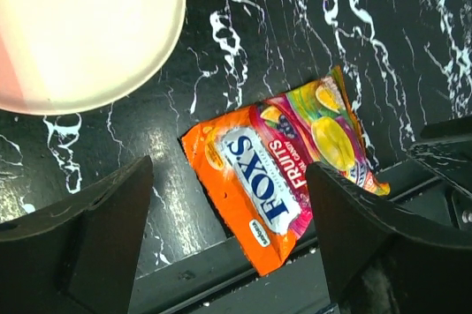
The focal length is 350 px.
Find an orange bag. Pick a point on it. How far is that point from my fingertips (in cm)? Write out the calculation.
Where the fingertips would meet: pixel (231, 167), depth ≈ 14.9 cm
Orange bag: pixel (249, 155), depth ≈ 28.8 cm
Ahead = object depth - fingertip depth = 28.8 - 14.9 = 13.9 cm
Right of the fingertips ≈ 1.3 cm
Down from the fingertips ≈ 0.8 cm
Total distance = √(ahead² + right² + down²) = √(13.9² + 1.3² + 0.8²) = 14.0 cm
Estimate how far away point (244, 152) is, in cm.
29.0
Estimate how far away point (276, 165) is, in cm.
28.2
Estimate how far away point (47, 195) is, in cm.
25.6
